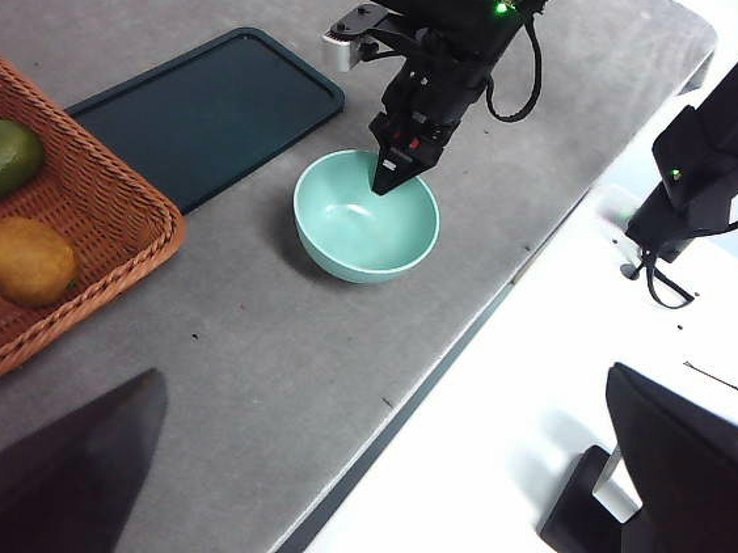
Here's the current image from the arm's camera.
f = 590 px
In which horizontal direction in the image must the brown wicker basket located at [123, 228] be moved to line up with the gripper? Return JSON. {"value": "right"}
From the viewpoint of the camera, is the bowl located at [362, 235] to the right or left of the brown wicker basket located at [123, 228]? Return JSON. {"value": "right"}
